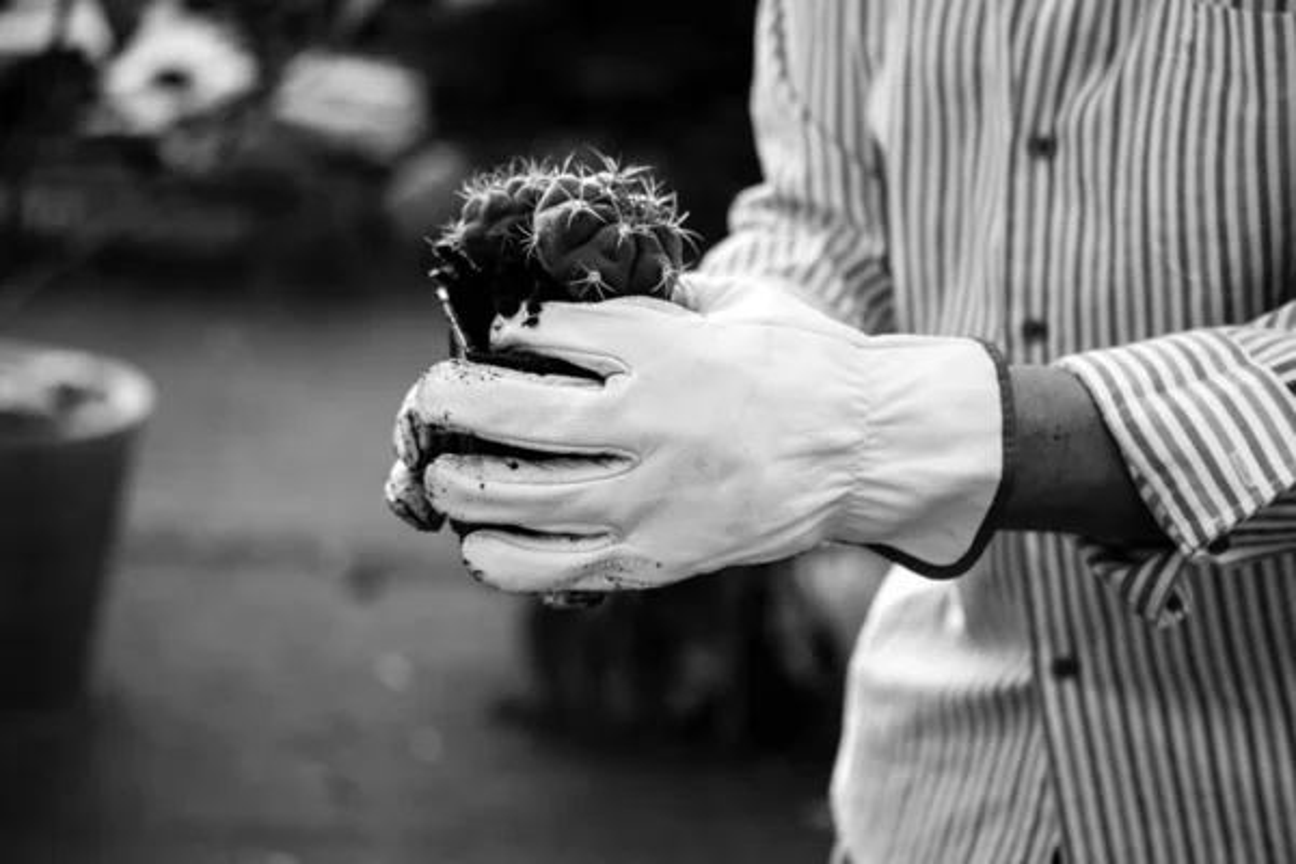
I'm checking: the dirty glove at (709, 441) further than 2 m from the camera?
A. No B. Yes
A

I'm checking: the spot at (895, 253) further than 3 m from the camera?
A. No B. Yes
A

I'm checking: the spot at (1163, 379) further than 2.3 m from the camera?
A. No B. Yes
A

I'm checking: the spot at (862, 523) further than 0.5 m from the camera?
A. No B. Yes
B

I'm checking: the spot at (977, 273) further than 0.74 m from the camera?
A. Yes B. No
A

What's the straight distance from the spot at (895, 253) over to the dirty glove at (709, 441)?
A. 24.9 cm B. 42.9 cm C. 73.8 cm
A

